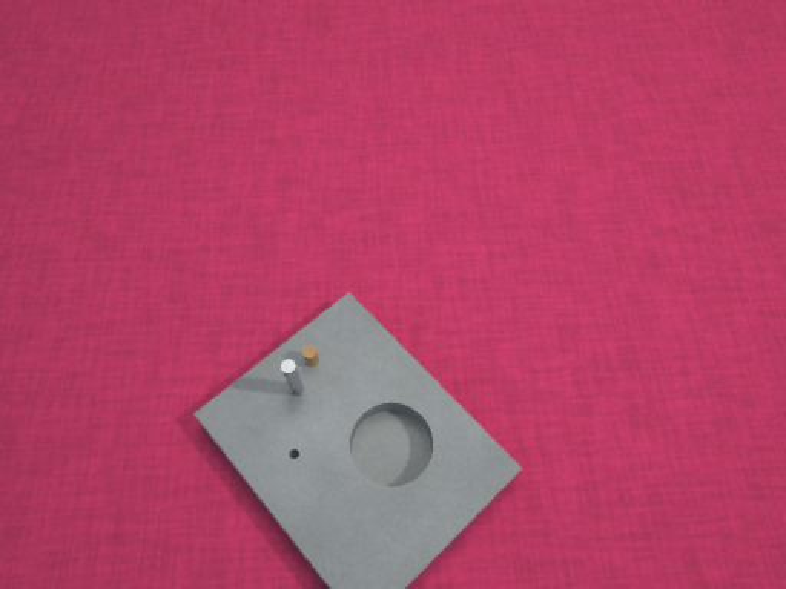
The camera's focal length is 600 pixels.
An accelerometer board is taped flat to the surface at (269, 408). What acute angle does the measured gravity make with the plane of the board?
Approximately 90°.
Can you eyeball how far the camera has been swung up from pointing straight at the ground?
Approximately 27°.
